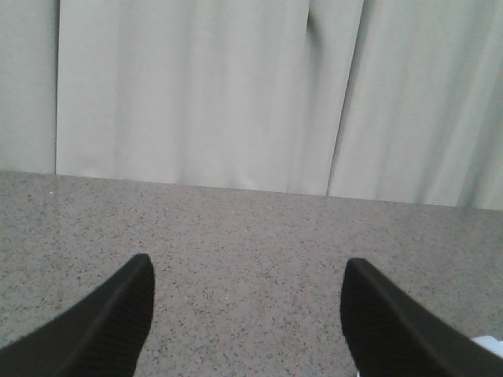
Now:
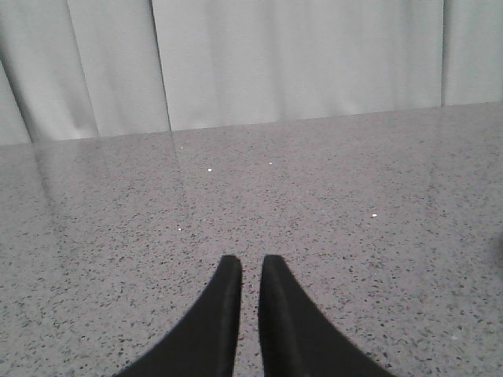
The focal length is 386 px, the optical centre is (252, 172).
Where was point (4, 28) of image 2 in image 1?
out of view
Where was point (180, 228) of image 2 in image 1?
hidden
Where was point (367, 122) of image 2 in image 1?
[259, 205]
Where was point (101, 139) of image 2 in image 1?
out of view
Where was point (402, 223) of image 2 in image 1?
[265, 360]
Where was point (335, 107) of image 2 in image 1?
[233, 180]
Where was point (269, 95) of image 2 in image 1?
[170, 157]
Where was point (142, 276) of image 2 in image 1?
out of view
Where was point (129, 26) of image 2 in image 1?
[25, 59]
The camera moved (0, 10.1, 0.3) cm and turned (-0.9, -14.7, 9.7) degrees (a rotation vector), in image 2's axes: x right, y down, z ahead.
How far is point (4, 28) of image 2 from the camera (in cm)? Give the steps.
Same point in image 1: out of view, so can't triangulate
Depth by eye ~ 60.3 cm
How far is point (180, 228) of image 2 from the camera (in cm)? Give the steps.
Same point in image 1: hidden, so can't triangulate
Depth by eye ~ 33.9 cm
